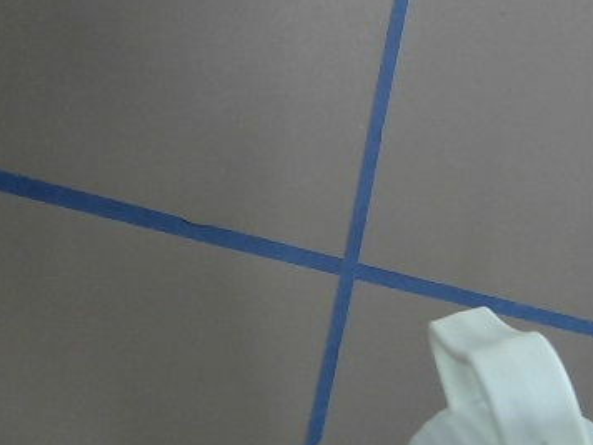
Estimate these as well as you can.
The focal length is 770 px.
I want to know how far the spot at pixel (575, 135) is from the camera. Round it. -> Roughly 0.52 m from the viewpoint.
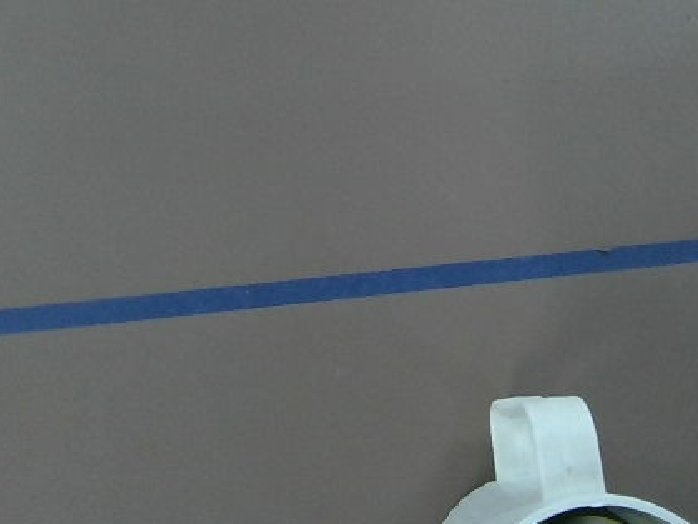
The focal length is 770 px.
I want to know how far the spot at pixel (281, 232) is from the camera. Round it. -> Roughly 0.32 m from the viewpoint.
